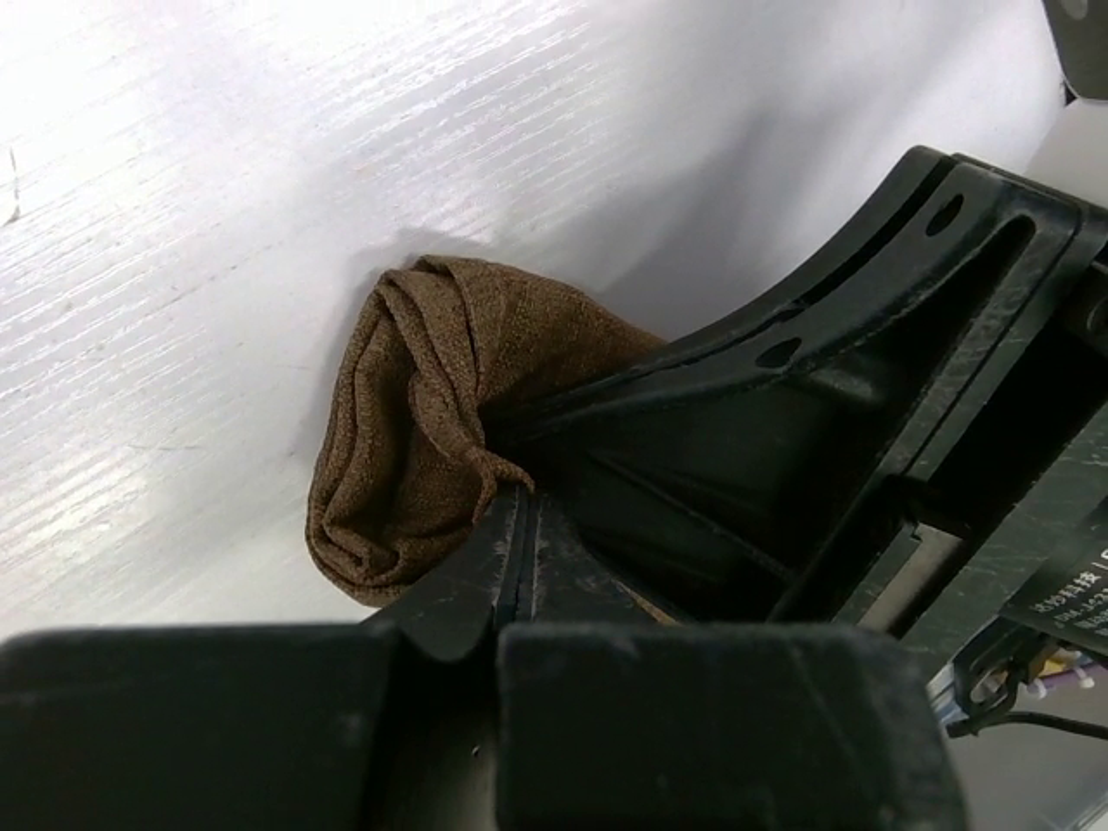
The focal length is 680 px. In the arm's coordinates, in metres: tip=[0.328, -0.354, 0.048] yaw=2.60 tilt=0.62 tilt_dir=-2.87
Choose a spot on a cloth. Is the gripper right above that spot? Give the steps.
Cloth: at (418, 418)
Where the gripper would land: (521, 485)
Error right in the picture ≈ -0.019 m
Error up in the picture ≈ 0.016 m
Picture right, in the arm's axes = (cos(yaw), sin(yaw)) = (cos(2.60), sin(2.60)) = (-0.857, 0.516)
Picture up, in the arm's axes = (-sin(yaw), cos(yaw)) = (-0.516, -0.857)
Move = error right × picture right + error up × picture up = -0.019 × (-0.857, 0.516) + 0.016 × (-0.516, -0.857) = (0.008, -0.024) m
New position = tip + move = (0.328, -0.354) + (0.008, -0.024) = (0.336, -0.378) m
Distance to move = √(0.008² + (-0.024)²) = 0.025 m
Lined up (within 0.02 m)? 0.025 ≥ 0.02, so no
